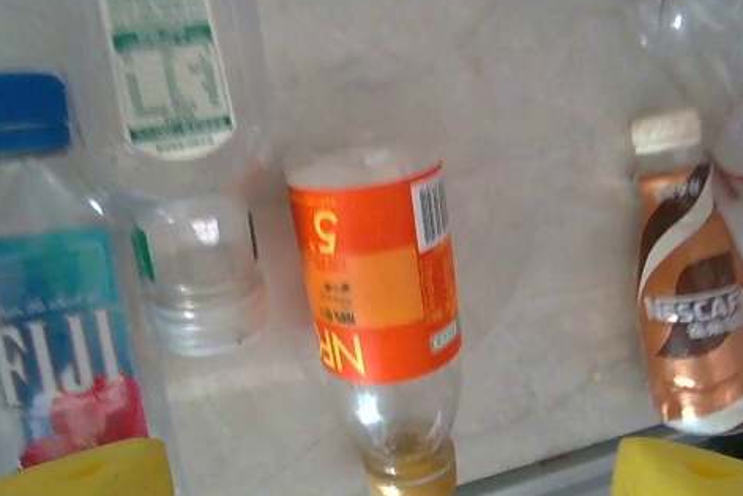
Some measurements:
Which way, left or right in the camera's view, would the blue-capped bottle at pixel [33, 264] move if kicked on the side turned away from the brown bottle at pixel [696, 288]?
Right
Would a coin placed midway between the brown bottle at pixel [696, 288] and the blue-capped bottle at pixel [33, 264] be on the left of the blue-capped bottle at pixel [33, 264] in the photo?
No
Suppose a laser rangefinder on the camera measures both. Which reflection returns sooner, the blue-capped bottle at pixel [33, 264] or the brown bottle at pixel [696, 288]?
The blue-capped bottle
